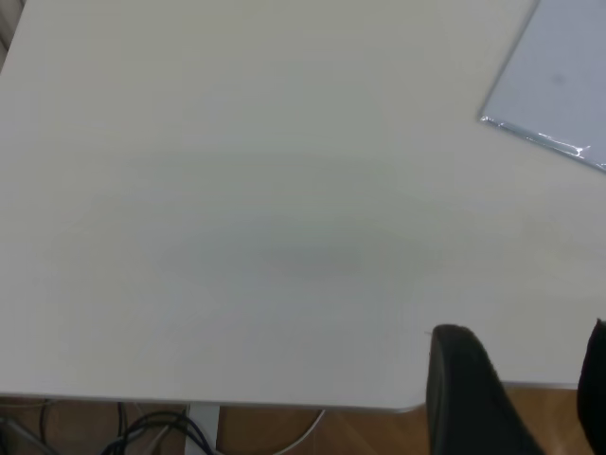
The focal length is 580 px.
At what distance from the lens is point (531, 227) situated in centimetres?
52.4

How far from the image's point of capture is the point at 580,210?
533mm

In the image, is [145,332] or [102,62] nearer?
[145,332]

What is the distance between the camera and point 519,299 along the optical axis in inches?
19.47

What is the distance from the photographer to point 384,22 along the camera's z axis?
62.5 cm

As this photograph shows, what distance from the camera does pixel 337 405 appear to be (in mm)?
451

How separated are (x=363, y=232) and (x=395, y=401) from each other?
0.147m

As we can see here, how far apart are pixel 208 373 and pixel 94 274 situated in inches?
5.17

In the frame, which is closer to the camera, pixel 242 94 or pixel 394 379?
pixel 394 379

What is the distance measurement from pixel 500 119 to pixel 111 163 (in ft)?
1.229

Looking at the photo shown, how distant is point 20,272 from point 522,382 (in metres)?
0.420

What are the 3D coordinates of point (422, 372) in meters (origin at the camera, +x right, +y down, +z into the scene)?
(0.090, 0.110, 0.464)

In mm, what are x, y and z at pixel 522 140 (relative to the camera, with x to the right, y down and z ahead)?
(205, -90, 563)

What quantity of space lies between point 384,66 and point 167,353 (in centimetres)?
35.4

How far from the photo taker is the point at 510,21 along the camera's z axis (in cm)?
63.1

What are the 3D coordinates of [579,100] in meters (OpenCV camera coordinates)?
(0.269, -0.134, 0.586)

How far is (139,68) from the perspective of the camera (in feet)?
1.926

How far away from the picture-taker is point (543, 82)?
23.38 inches

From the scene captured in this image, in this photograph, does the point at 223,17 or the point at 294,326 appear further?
the point at 223,17

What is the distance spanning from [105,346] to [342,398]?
0.192m

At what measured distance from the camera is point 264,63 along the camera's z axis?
0.595 metres
